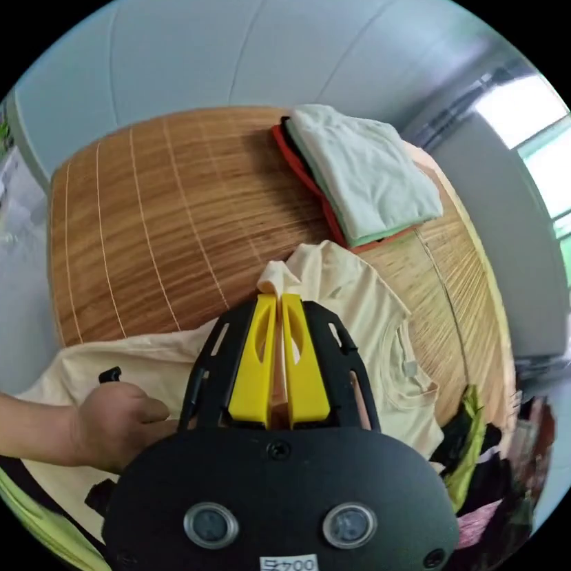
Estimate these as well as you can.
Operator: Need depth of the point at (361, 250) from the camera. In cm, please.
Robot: The camera sees the point at (361, 250) at a depth of 17.7 centimeters.
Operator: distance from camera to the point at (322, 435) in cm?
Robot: The distance from the camera to the point at (322, 435) is 4.4 centimeters.
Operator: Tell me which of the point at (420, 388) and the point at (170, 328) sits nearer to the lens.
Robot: Comparing the point at (420, 388) and the point at (170, 328), the smaller distance from the camera belongs to the point at (170, 328).
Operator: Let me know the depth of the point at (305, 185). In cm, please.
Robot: The range from the camera to the point at (305, 185) is 17.8 centimeters.
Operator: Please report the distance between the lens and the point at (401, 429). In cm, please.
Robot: The depth of the point at (401, 429) is 14.7 centimeters.
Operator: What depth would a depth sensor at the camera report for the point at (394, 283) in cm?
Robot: From where the picture was taken, the point at (394, 283) is about 18.1 centimeters away.
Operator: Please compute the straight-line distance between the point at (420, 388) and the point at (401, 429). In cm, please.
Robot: In the real scene, the point at (420, 388) and the point at (401, 429) are separated by 4.9 centimeters, point to point.
